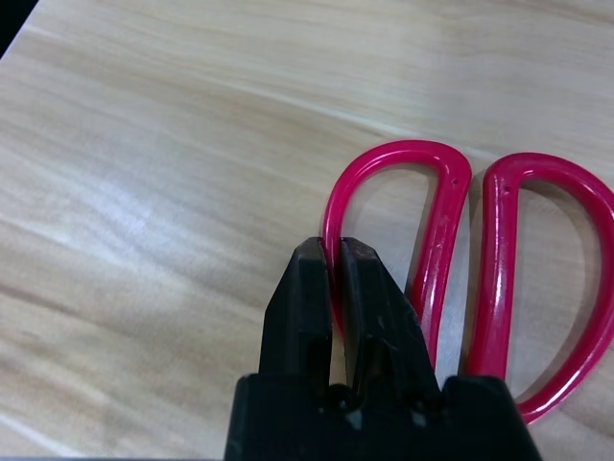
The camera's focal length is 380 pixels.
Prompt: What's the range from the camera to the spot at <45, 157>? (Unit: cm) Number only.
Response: 14.2

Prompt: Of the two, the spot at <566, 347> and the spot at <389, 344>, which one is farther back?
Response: spot at <566, 347>

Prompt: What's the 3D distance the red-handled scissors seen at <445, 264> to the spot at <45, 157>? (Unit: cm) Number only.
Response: 14.8

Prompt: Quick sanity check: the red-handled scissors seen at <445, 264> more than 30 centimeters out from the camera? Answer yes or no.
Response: no

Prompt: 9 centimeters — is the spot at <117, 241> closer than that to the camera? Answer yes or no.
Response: no

